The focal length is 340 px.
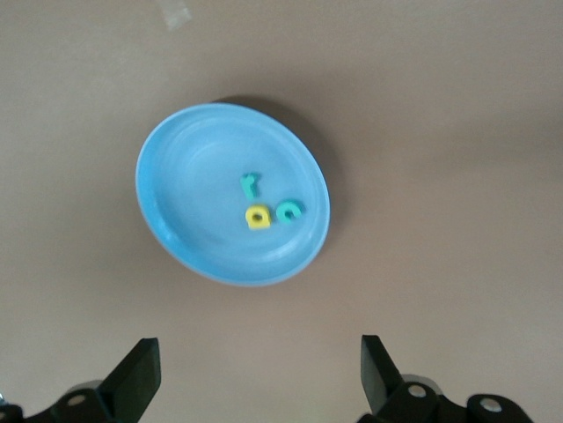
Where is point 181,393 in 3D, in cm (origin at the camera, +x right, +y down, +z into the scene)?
(-17.0, 29.5, 56.1)

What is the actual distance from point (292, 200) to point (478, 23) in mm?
206

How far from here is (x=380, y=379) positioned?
0.388 feet

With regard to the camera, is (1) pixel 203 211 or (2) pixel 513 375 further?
(2) pixel 513 375

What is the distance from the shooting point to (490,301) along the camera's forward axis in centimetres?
36.3

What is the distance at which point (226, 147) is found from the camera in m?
0.326

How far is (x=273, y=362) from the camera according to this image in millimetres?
478

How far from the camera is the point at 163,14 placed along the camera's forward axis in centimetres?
28.4

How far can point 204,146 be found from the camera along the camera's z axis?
33.0cm

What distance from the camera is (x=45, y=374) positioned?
1.999 feet

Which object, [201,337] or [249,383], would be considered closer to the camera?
[201,337]

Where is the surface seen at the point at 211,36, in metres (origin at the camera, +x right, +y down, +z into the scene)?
(-0.061, -0.150, 0.285)

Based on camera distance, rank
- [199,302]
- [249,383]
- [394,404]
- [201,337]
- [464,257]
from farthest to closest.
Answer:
[249,383] > [201,337] > [199,302] > [464,257] > [394,404]

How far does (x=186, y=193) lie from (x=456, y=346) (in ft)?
1.174

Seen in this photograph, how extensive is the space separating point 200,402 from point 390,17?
1.951 feet

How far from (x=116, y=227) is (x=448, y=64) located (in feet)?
1.261

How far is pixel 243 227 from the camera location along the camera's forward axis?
36.9 centimetres

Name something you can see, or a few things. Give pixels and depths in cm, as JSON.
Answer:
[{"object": "blue plate", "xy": [193, 158], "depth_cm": 33.8}]
